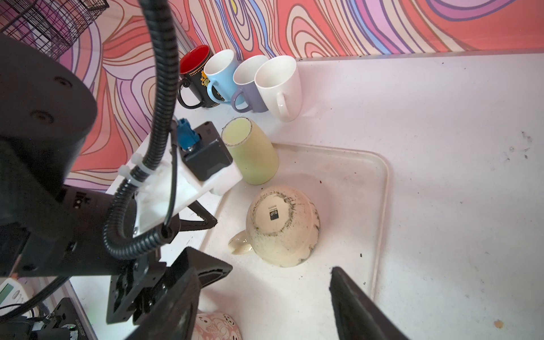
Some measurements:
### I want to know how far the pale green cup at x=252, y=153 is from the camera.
~308 mm

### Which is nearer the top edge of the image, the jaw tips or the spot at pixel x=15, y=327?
The jaw tips

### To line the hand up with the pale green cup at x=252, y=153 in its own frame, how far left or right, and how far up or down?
Left: 10 mm, down: 30 mm

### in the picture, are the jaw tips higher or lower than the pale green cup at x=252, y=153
Lower

